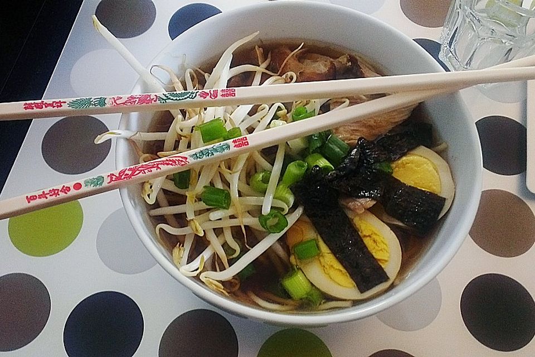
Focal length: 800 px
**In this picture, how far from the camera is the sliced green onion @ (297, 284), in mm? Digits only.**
362

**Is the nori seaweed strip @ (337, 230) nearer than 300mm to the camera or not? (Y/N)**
N

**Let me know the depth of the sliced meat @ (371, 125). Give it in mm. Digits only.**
395

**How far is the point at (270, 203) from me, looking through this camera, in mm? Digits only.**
365

